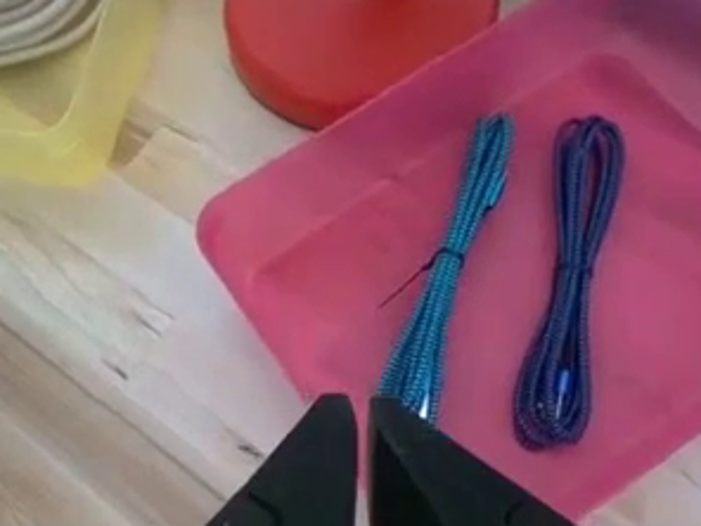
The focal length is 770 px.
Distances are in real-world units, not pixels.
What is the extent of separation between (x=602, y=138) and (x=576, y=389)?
13.0cm

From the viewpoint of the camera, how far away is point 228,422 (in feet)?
1.165

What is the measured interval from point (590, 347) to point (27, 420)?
27.0 centimetres

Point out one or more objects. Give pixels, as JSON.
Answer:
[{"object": "purple cable", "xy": [569, 280]}, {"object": "teal cable", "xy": [441, 254]}]

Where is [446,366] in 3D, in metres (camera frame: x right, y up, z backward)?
(0.044, -0.048, -0.362)

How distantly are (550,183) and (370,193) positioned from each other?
0.090 m

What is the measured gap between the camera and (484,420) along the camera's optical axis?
0.351 metres

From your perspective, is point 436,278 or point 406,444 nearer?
point 406,444

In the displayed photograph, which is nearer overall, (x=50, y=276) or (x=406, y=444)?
(x=406, y=444)

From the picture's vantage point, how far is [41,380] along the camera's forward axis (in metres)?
0.368

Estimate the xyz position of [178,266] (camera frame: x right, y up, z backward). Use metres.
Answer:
(-0.088, -0.002, -0.388)

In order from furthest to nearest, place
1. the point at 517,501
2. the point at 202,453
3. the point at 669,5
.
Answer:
the point at 669,5, the point at 202,453, the point at 517,501

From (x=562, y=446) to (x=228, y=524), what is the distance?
0.993ft

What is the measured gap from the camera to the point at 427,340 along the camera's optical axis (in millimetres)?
351

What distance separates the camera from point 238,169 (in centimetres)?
40.9

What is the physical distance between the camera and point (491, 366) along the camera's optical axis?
36.1cm

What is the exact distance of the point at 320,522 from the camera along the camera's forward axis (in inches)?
2.65

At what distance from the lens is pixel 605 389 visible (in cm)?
35.4
